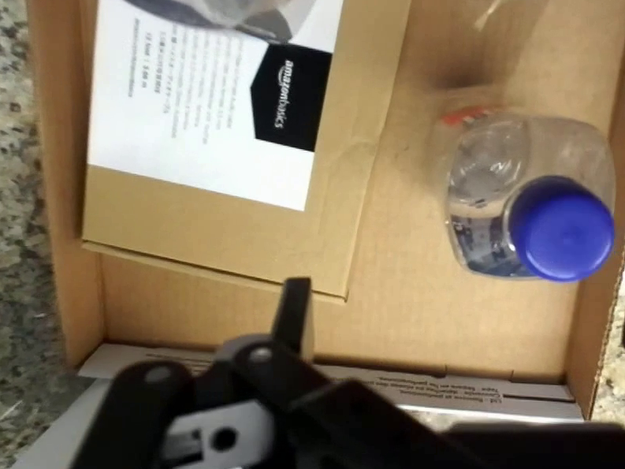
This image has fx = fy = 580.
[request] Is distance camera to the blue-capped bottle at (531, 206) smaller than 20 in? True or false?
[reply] True
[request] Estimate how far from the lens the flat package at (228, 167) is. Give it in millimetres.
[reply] 352
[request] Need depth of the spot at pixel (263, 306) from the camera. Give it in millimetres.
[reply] 395
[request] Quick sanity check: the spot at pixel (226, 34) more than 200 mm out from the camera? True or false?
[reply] True
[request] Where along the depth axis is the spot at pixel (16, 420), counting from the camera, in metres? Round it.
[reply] 0.45
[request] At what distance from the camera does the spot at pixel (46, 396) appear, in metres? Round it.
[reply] 0.44
